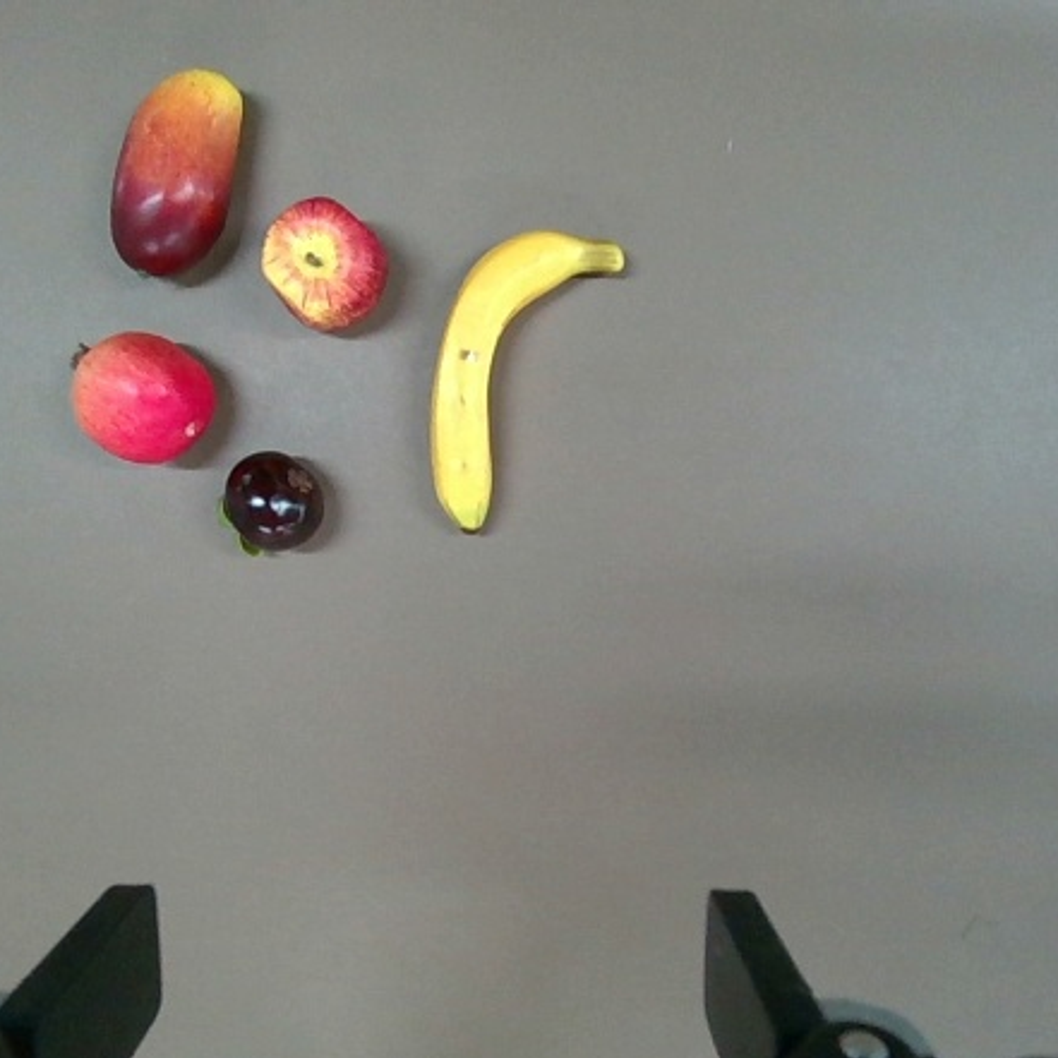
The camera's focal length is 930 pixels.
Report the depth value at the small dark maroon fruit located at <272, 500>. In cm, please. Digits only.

55.2

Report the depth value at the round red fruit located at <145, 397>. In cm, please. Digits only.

53.1

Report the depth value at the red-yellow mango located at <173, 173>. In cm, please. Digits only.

52.4

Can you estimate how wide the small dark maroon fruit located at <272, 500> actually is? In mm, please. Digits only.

58

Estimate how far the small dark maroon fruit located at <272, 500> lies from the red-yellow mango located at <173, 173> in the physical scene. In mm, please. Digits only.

192

